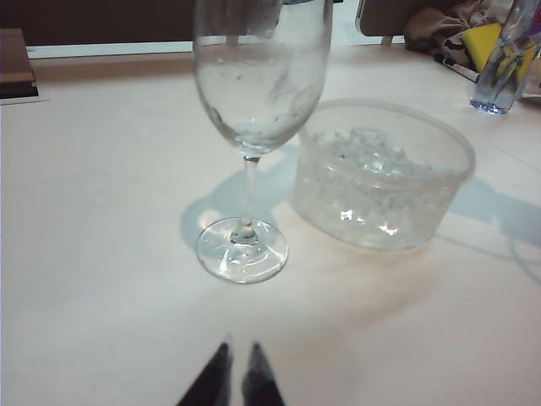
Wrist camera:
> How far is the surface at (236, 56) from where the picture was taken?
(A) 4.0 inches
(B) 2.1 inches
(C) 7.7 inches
(C) 7.7 inches
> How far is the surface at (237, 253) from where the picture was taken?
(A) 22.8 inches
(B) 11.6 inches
(B) 11.6 inches
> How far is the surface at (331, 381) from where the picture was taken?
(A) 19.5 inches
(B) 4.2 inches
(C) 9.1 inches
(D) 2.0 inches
(C) 9.1 inches
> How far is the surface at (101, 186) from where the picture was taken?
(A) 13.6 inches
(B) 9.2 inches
(A) 13.6 inches
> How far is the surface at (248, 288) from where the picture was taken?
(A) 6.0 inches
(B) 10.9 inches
(B) 10.9 inches
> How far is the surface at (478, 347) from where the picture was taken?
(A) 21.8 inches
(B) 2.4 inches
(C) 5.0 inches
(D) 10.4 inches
(D) 10.4 inches
